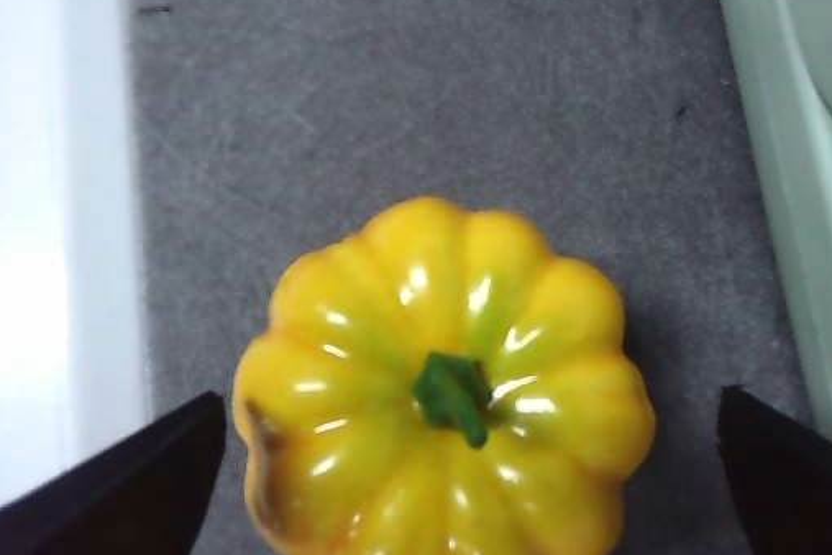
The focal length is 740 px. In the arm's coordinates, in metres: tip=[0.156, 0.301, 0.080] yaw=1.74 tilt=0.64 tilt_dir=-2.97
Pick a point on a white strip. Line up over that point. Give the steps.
White strip: at (15, 258)
Spot straight below the gripper: (476, 415)
Offset right in the picture ~ -0.114 m
Offset up in the picture ~ 0.039 m
Picture right, in the arm's axes = (cos(yaw), sin(yaw)) = (cos(1.74), sin(1.74)) = (-0.168, 0.986)
Picture up, in the arm's axes = (-sin(yaw), cos(yaw)) = (-0.986, -0.168)
Move = offset right * picture right + offset up * picture up = -0.114 * (-0.168, 0.986) + 0.039 * (-0.986, -0.168) = (-0.019, -0.119) m
Target = tip + move = (0.156, 0.301) + (-0.019, -0.119) = (0.137, 0.182) m
Distance to move = sqrt((-0.019)**2 + (-0.119)**2) = 0.121 m
Lined up already (within 0.02 m)? 0.121 >= 0.02, so no
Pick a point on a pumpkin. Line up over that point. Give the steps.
Pumpkin: at (445, 495)
Spot straight below the gripper: (476, 415)
Offset right in the picture ~ -0.005 m
Offset up in the picture ~ -0.011 m
Picture right, in the arm's axes = (cos(yaw), sin(yaw)) = (cos(1.74), sin(1.74)) = (-0.168, 0.986)
Picture up, in the arm's axes = (-sin(yaw), cos(yaw)) = (-0.986, -0.168)
Move = offset right * picture right + offset up * picture up = -0.005 * (-0.168, 0.986) + (-0.011) * (-0.986, -0.168) = (0.012, -0.003) m
Target = tip + move = (0.156, 0.301) + (0.012, -0.003) = (0.168, 0.298) m
Distance to move = sqrt(0.012**2 + (-0.003)**2) = 0.012 m
Lined up already (within 0.02 m)? 0.012 < 0.02, so yes
